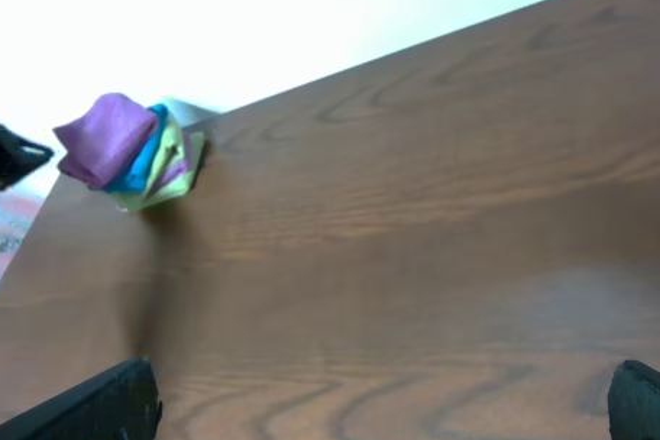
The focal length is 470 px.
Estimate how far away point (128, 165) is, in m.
0.76
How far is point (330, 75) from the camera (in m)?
0.81
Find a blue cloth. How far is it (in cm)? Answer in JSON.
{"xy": [129, 183], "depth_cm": 76.5}
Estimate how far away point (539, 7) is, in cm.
67.3
